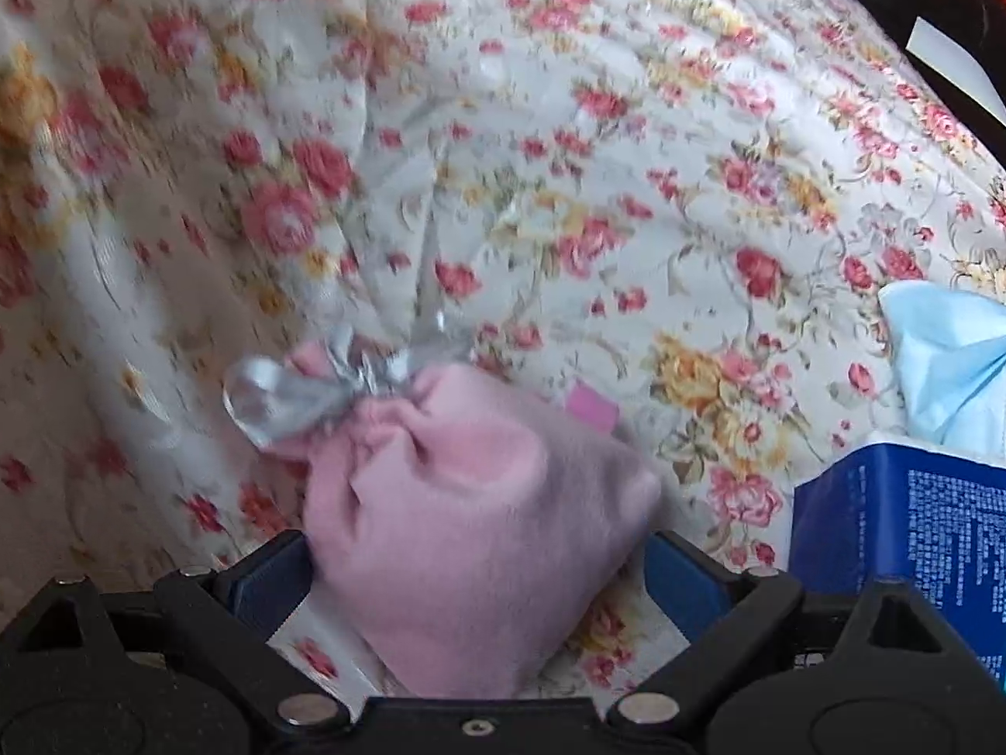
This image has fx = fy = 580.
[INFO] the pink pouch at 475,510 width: 3 inches
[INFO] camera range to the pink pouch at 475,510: 5 inches
